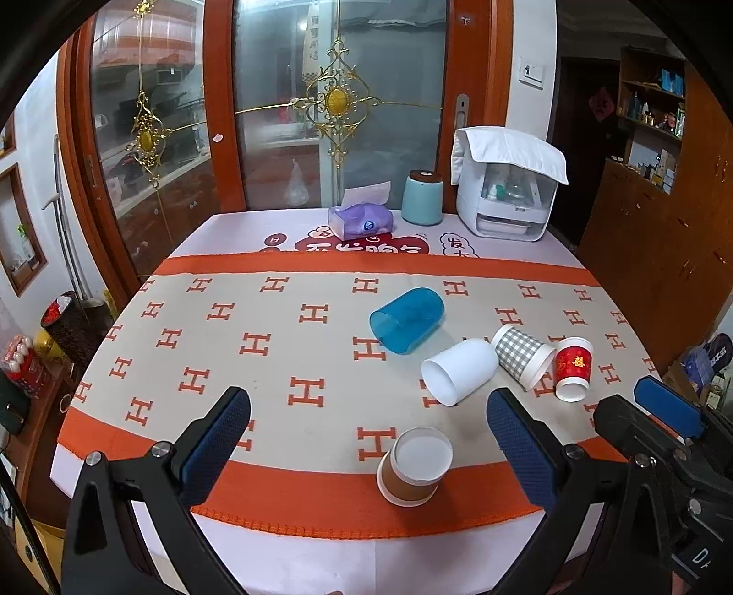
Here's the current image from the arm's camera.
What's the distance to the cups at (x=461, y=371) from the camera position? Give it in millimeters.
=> 315 mm
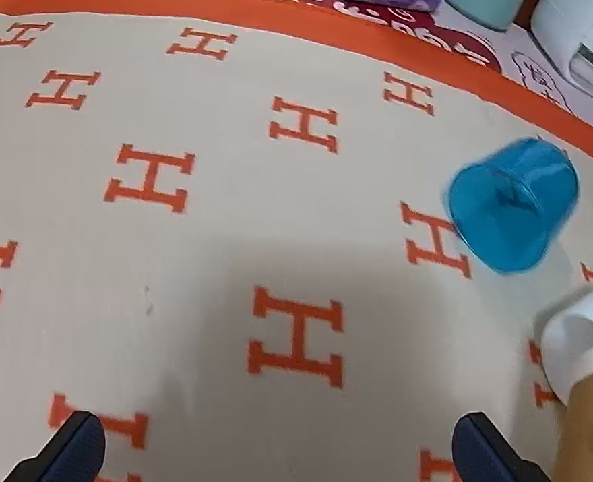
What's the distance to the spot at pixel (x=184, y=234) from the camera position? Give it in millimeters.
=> 207 mm
